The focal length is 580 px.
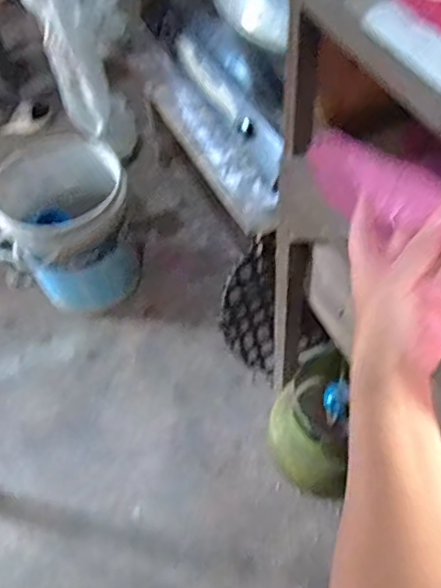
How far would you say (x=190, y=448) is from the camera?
1359 mm

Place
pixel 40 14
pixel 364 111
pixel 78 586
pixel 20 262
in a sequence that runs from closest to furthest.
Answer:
pixel 364 111 < pixel 78 586 < pixel 40 14 < pixel 20 262

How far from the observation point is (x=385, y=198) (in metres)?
0.408

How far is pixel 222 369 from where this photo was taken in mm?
1463

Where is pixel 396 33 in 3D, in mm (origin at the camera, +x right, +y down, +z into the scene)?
(160, -237, 535)

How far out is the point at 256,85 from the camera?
118.3 centimetres

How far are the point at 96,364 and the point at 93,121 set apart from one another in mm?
629

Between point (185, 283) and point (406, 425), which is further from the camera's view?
point (185, 283)

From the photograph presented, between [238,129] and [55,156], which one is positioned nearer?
[238,129]

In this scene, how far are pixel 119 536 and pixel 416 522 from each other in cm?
105.1

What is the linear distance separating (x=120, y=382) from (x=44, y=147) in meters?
0.630

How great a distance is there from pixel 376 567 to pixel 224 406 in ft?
3.594

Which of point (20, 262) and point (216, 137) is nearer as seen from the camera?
point (216, 137)

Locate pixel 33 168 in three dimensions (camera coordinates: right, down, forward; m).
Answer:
(-0.470, -0.313, 1.473)

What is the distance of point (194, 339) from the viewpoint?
1.517 m

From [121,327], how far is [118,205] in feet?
1.124

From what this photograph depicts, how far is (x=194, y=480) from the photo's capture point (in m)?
1.312

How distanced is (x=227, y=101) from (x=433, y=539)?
1069mm

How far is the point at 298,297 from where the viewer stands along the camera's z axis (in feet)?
3.363

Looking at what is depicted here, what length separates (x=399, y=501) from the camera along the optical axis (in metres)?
0.339

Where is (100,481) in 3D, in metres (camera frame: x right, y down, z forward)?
(-0.275, 0.433, 1.318)

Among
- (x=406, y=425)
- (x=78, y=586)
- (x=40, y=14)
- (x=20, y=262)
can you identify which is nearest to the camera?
(x=406, y=425)

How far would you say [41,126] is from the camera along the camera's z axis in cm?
203.5
